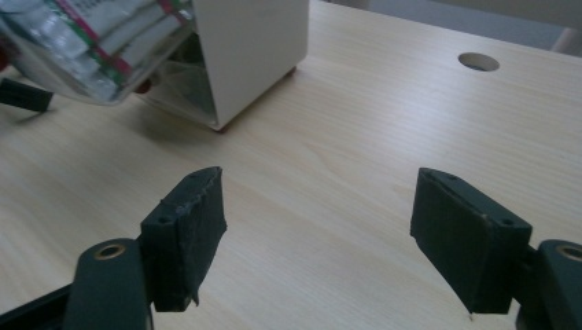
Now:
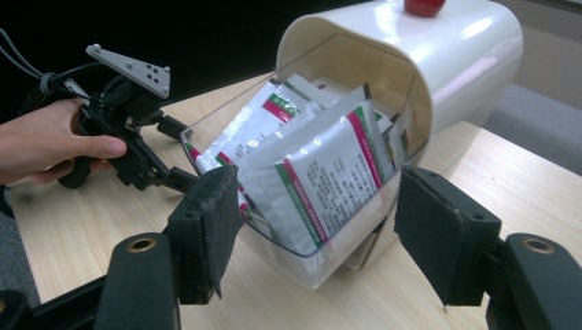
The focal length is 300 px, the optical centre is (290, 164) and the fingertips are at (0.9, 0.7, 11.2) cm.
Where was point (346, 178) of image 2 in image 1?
out of view
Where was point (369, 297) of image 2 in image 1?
[241, 153]
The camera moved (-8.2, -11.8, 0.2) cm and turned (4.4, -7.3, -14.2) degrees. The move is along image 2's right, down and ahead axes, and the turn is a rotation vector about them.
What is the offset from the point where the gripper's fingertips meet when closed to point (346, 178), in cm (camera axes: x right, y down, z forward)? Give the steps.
In image 1: out of view, so can't triangulate
Depth by eye ≈ 16.3 cm
Right of the camera = (x − centre x) × depth / focal length = (346 − 290) × 16.3 / 300 = 3.0 cm
Down from the camera = (y − centre y) × depth / focal length = (178 − 164) × 16.3 / 300 = 0.8 cm
Offset = (right, down, depth) − fingertips = (3.0, 0.8, 16.3) − (0.9, 0.7, 11.2) = (2.1, 0.1, 5.1) cm
Is that point where the fingertips would close? no
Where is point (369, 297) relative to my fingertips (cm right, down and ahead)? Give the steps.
In image 1: (241, 153)
Lens distortion: small
With the camera's turn undone = (241, 153) rotated by (-4.4, 7.3, 14.2) degrees = (281, 169)
Shift in y = 169 − 297 = -128 px
Pixels from centre = 169 − 164 = 5 px
Depth = (focal length × move down − pixels from centre × move ahead) / shift = (300 × (-11.8) − 5 × 0.2) / (-128) = (-3540 − 1) / (-128) = -3541 / (-128) = 27.7 cm
Right of the camera ≈ 7.4 cm
Down from the camera ≈ 12.4 cm
Offset = (right, down, depth) − fingertips = (7.4, 12.4, 27.7) − (0.9, 0.7, 11.2) = (6.5, 11.7, 16.5) cm
Is that point where the fingertips would close? no
